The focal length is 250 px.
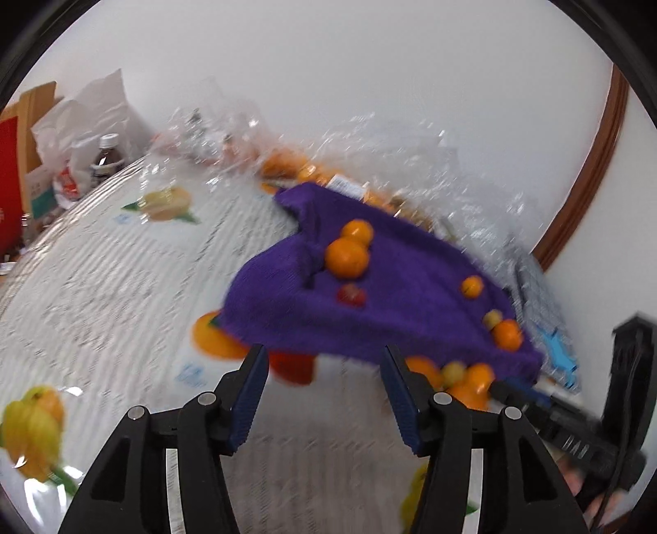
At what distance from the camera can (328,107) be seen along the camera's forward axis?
1.234 ft

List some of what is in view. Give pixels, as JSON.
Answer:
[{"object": "bottle", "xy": [107, 158]}]

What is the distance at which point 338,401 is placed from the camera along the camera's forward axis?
149 mm

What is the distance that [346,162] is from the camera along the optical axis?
38.0 centimetres

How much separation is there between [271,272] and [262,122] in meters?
0.38

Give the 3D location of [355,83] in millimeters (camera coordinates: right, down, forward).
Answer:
(56, -362, 345)

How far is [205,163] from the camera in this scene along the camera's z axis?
24.0cm

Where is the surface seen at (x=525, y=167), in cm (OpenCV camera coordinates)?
(49.9, -29.2, 42.7)

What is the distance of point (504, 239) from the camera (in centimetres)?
36.7

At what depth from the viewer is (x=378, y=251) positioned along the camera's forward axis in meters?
0.31

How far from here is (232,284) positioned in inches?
6.12

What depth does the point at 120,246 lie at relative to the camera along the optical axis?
15.8 cm

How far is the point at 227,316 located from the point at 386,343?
10.9 cm

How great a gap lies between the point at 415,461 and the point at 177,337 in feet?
0.57

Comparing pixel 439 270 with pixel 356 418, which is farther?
pixel 439 270

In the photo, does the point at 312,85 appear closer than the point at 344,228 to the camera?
No

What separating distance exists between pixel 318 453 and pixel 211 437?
0.08 meters

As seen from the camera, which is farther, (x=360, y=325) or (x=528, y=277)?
(x=528, y=277)
